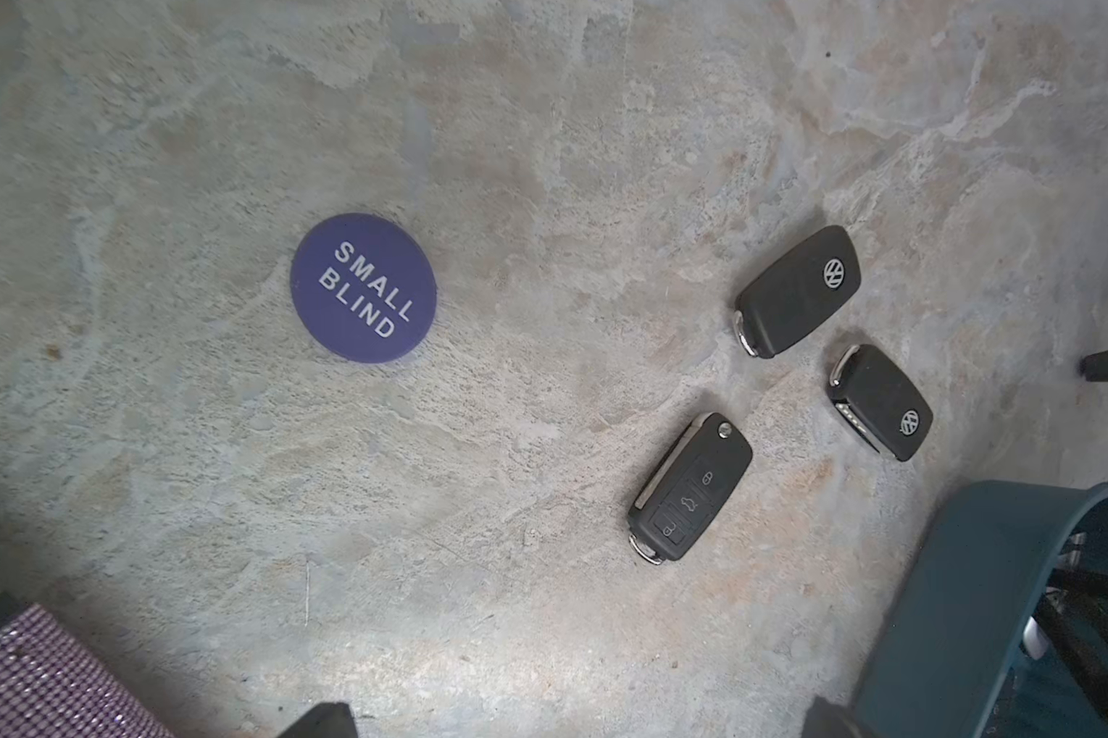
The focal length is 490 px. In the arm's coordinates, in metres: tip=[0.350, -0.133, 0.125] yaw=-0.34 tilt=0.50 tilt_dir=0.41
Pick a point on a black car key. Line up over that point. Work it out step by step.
Black car key: at (688, 489)
Spot straight below the gripper: (481, 538)
Error right in the image ~ 0.086 m
Error up in the image ~ 0.015 m
Image right, in the arm's axes = (cos(yaw), sin(yaw)) = (cos(-0.34), sin(-0.34)) = (0.943, -0.333)
Image up, in the arm's axes = (-sin(yaw), cos(yaw)) = (0.333, 0.943)
Move = error right * image right + error up * image up = 0.086 * (0.943, -0.333) + 0.015 * (0.333, 0.943) = (0.086, -0.014) m
Goal = tip + move = (0.350, -0.133) + (0.086, -0.014) = (0.436, -0.147) m
Length of the move = sqrt(0.086**2 + (-0.014)**2) = 0.087 m
Lined up before moving (within 0.02 m)? 0.087 >= 0.02, so no
